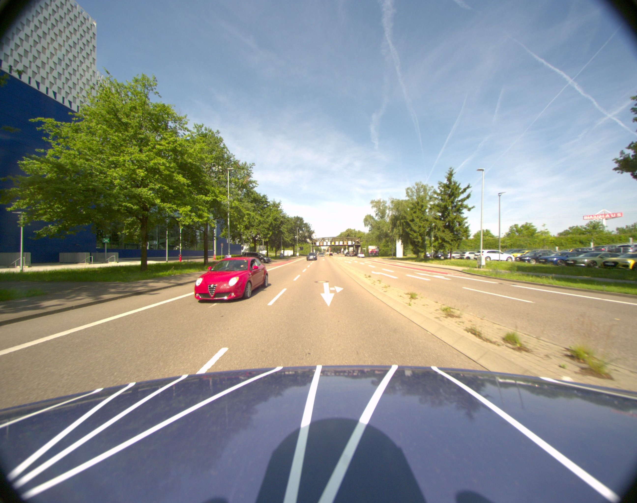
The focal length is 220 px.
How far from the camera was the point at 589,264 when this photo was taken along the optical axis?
19188 millimetres

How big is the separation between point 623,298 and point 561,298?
2409mm

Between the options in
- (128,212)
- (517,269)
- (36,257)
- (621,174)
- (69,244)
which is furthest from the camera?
(69,244)

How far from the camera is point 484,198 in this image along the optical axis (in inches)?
888

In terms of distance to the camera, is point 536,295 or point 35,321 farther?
point 536,295

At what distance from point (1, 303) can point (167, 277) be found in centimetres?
737

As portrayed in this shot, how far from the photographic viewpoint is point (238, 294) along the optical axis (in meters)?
7.06

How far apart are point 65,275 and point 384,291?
19.4 m

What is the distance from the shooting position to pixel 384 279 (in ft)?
43.9

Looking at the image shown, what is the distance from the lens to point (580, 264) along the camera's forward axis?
19.4m

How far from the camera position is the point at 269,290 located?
10.0 meters

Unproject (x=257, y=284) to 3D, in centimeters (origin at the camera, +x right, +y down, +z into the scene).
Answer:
(-247, 121, 885)

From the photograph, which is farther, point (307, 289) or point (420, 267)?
point (420, 267)

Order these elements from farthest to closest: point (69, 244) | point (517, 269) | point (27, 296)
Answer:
1. point (69, 244)
2. point (517, 269)
3. point (27, 296)

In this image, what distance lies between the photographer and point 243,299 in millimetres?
7407

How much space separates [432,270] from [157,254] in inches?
2022

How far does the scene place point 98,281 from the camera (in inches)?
454

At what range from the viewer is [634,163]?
9684mm

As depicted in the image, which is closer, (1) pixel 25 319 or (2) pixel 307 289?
(1) pixel 25 319

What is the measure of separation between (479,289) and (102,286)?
58.6ft

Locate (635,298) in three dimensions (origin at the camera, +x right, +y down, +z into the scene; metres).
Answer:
(11.98, 1.68, 8.49)

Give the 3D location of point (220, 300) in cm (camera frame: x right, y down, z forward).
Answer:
(-310, 144, 696)

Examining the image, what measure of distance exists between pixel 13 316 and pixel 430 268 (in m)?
30.1
